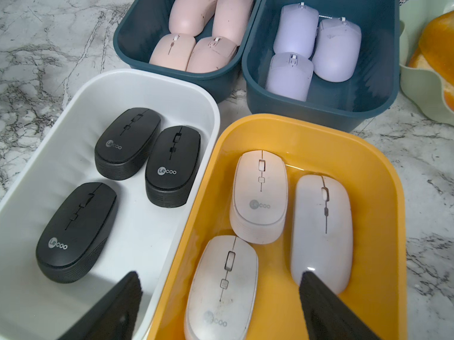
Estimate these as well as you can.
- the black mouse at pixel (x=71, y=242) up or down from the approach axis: down
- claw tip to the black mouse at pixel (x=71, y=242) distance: 178 millimetres
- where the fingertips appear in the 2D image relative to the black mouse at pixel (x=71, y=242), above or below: below
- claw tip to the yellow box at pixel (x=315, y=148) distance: 168 millimetres
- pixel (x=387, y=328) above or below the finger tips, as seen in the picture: below
